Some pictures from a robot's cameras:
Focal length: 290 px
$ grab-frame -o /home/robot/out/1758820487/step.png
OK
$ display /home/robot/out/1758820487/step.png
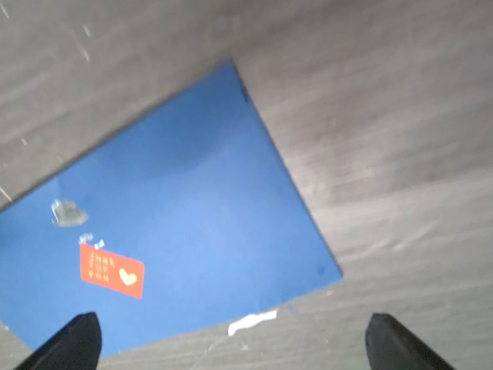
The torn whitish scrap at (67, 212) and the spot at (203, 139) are 8.6 centimetres apart.
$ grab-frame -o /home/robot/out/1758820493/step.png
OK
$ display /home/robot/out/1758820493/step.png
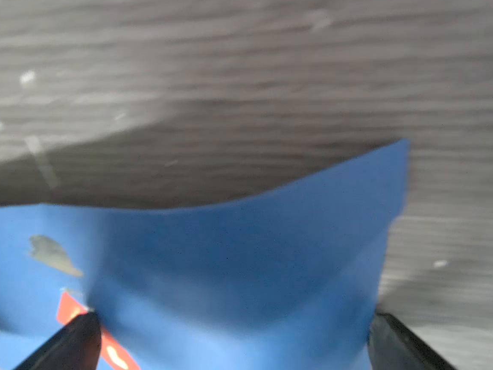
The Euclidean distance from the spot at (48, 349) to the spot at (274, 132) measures 7.8 centimetres.
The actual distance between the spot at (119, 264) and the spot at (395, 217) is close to 8.5 centimetres.
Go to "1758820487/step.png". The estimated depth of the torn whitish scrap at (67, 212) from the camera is 14.9 centimetres.
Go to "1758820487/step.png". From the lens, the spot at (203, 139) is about 11.9 centimetres away.
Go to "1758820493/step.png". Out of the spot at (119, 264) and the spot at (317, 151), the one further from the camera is the spot at (119, 264).
